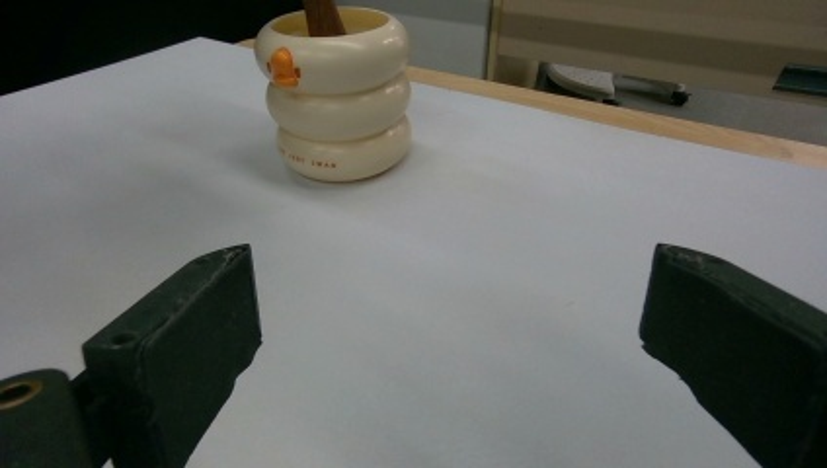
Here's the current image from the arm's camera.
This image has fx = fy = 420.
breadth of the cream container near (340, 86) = 98 millimeters
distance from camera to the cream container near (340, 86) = 261 millimeters
